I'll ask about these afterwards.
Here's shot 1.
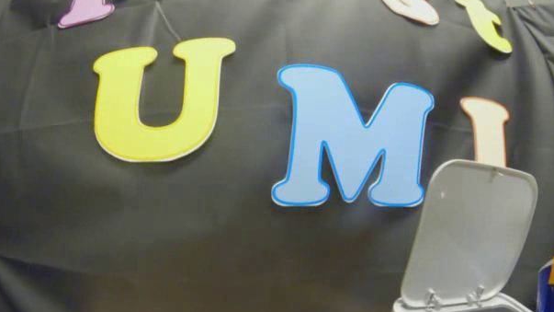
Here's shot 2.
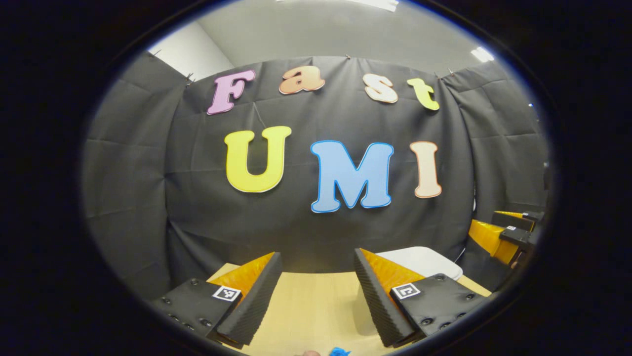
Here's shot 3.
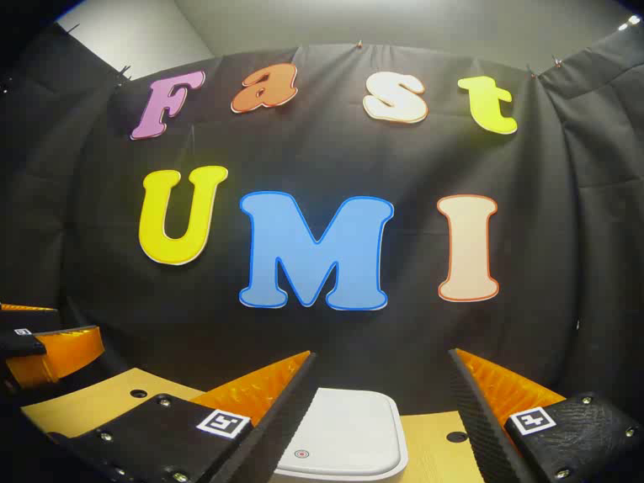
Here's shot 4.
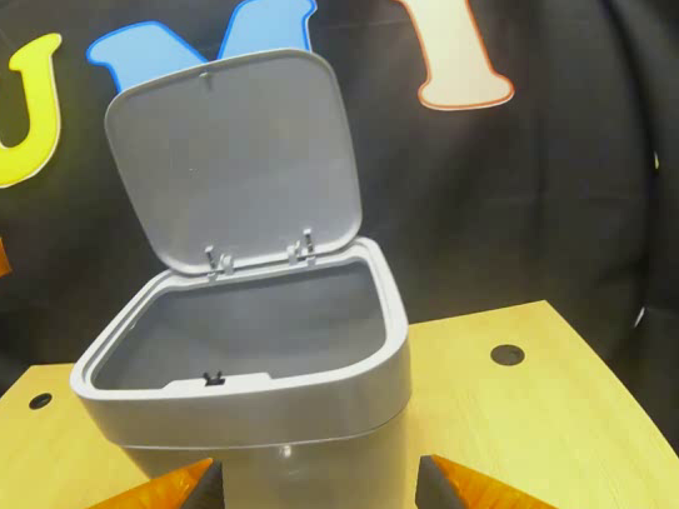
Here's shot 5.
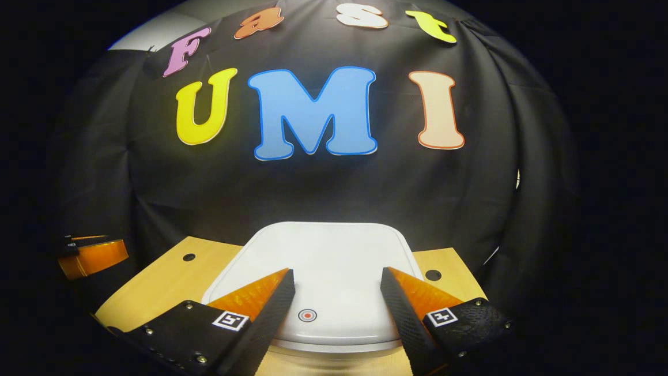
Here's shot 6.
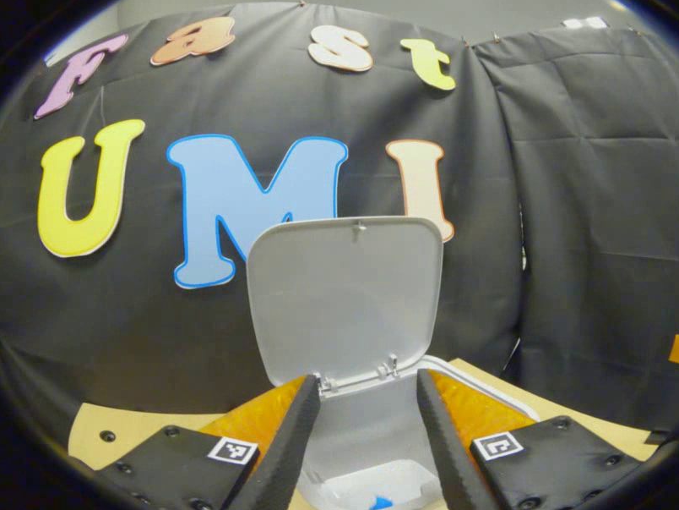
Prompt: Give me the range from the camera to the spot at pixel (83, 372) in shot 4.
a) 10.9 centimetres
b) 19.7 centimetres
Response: b

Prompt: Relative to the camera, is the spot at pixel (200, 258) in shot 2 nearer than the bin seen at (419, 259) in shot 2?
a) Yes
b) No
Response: b

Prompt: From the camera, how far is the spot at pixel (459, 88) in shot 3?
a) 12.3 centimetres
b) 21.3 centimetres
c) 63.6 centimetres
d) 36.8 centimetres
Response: c

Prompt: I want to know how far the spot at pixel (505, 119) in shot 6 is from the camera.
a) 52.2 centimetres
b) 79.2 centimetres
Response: a

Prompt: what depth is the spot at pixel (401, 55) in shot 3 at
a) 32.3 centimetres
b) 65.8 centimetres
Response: b

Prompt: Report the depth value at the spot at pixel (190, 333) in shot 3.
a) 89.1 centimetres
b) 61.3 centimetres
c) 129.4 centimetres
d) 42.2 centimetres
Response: b

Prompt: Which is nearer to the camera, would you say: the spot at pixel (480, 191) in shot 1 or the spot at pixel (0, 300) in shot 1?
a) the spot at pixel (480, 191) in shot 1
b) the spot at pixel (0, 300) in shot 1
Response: a

